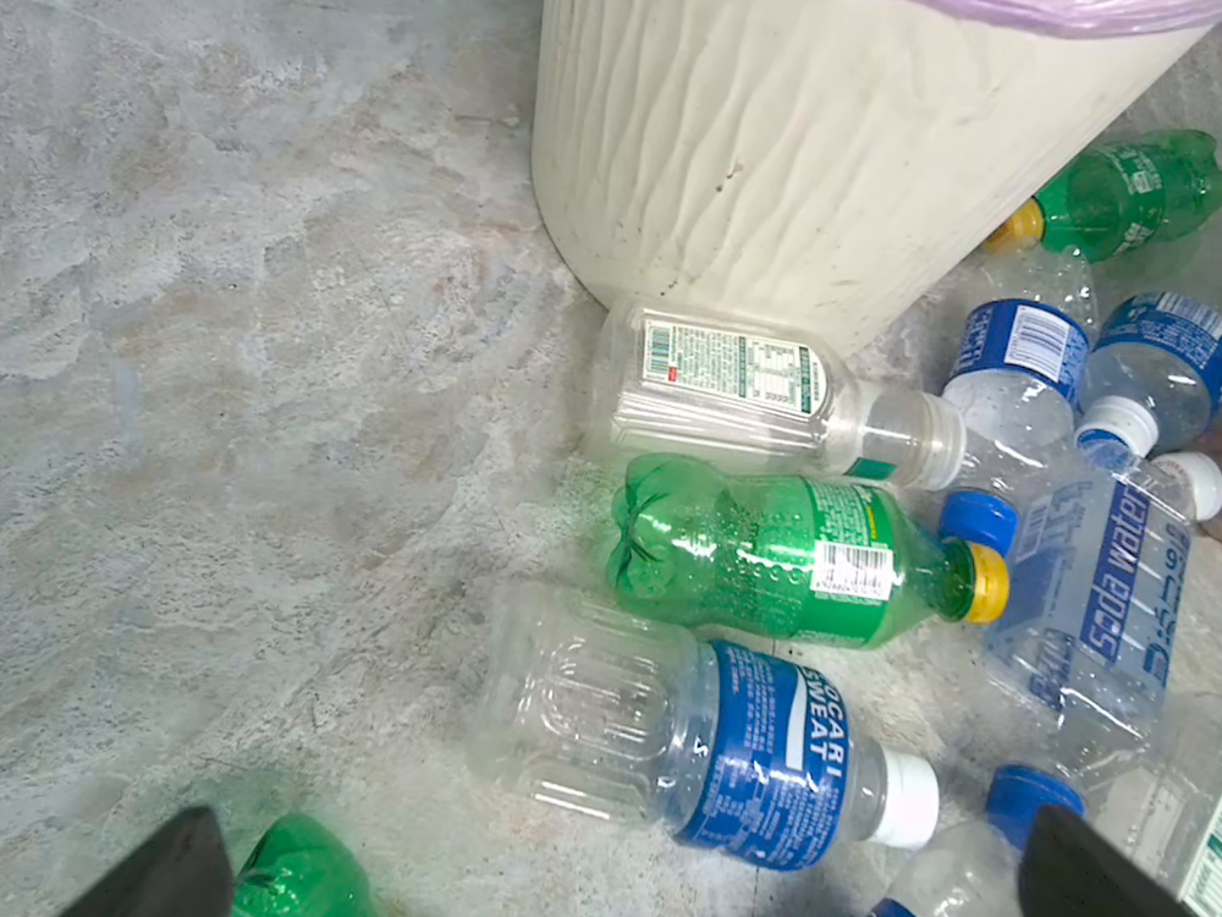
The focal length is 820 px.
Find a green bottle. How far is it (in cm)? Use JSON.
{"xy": [776, 556], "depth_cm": 30.0}
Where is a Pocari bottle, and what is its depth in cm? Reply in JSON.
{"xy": [1167, 358], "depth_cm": 39.0}
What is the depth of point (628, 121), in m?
0.30
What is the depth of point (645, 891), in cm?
29.4
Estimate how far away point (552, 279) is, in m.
0.40
